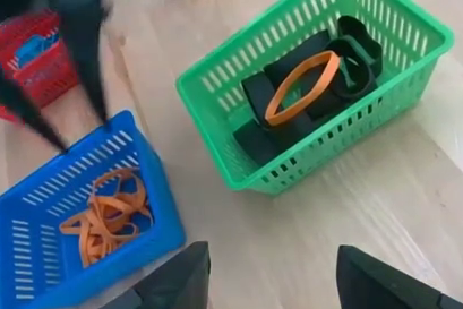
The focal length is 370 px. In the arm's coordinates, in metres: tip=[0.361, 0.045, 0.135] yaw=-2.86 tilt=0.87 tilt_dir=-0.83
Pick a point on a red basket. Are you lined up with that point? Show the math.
Red basket: at (48, 78)
Going straight down, the gripper lands at: (364, 304)
Error right in the image ≈ -0.299 m
Error up in the image ≈ 0.249 m
Image right, in the arm's axes = (cos(yaw), sin(yaw)) = (cos(-2.86), sin(-2.86)) = (-0.961, -0.278)
Image up, in the arm's axes = (-sin(yaw), cos(yaw)) = (0.278, -0.961)
Move = error right × image right + error up × image up = -0.299 × (-0.961, -0.278) + 0.249 × (0.278, -0.961) = (0.357, -0.156) m
New position = tip + move = (0.361, 0.045) + (0.357, -0.156) = (0.718, -0.111) m
Distance to move = √(0.357² + (-0.156)²) = 0.390 m
Lined up (within 0.02 m)? 0.390 ≥ 0.02, so no
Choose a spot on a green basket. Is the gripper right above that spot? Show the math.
Green basket: at (414, 37)
Going straight down, the gripper lands at: (364, 304)
Error right in the image ≈ 0.056 m
Error up in the image ≈ 0.150 m
Image right, in the arm's axes = (cos(yaw), sin(yaw)) = (cos(-2.86), sin(-2.86)) = (-0.961, -0.278)
Image up, in the arm's axes = (-sin(yaw), cos(yaw)) = (0.278, -0.961)
Move = error right × image right + error up × image up = 0.056 × (-0.961, -0.278) + 0.150 × (0.278, -0.961) = (-0.012, -0.160) m
New position = tip + move = (0.361, 0.045) + (-0.012, -0.160) = (0.349, -0.115) m
Distance to move = √((-0.012)² + (-0.160)²) = 0.160 m
Lined up (within 0.02 m)? 0.160 ≥ 0.02, so no
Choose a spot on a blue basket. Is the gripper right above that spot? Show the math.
Blue basket: at (60, 190)
Going straight down, the gripper lands at: (364, 304)
Error right in the image ≈ -0.243 m
Error up in the image ≈ 0.105 m
Image right, in the arm's axes = (cos(yaw), sin(yaw)) = (cos(-2.86), sin(-2.86)) = (-0.961, -0.278)
Image up, in the arm's axes = (-sin(yaw), cos(yaw)) = (0.278, -0.961)
Move = error right × image right + error up × image up = -0.243 × (-0.961, -0.278) + 0.105 × (0.278, -0.961) = (0.263, -0.033) m
New position = tip + move = (0.361, 0.045) + (0.263, -0.033) = (0.624, 0.012) m
Distance to move = √(0.263² + (-0.033)²) = 0.265 m
Lined up (within 0.02 m)? 0.265 ≥ 0.02, so no
